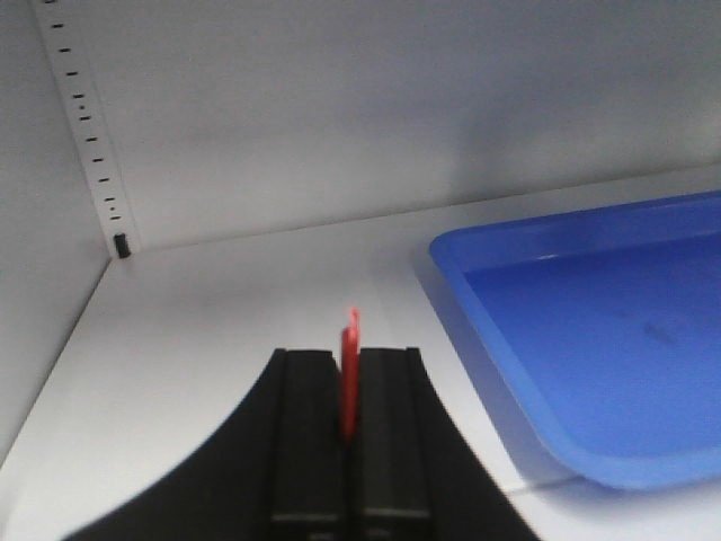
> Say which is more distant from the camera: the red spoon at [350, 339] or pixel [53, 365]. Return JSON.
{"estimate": "pixel [53, 365]"}
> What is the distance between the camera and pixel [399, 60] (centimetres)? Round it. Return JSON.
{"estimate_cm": 52}
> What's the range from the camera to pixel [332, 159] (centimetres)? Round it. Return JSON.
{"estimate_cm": 55}
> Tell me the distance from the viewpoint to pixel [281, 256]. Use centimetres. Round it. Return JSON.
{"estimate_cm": 52}
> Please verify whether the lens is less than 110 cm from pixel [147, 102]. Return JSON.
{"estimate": true}
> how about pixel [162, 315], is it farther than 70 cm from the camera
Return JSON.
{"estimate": false}
